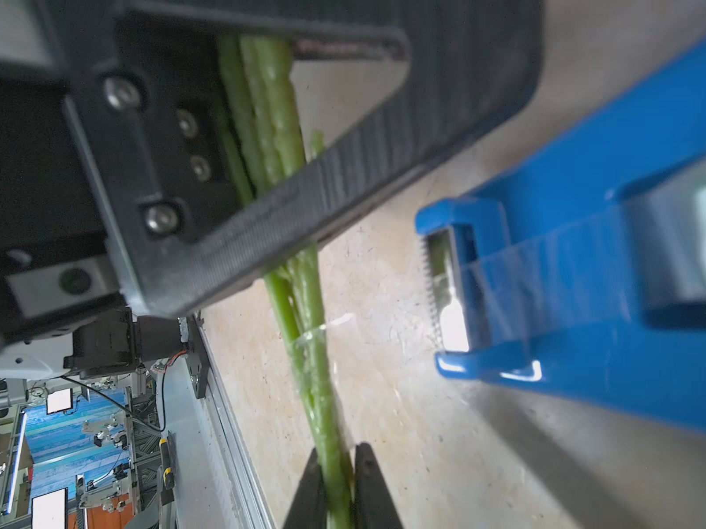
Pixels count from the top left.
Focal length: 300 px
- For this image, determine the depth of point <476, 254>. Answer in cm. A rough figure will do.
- ~7 cm
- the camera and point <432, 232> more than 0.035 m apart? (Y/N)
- Y
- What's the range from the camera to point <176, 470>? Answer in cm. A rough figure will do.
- ~62 cm
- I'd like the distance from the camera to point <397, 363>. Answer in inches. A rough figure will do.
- ~5 in
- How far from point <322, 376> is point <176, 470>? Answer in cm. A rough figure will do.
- ~76 cm
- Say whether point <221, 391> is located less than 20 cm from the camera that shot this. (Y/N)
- N
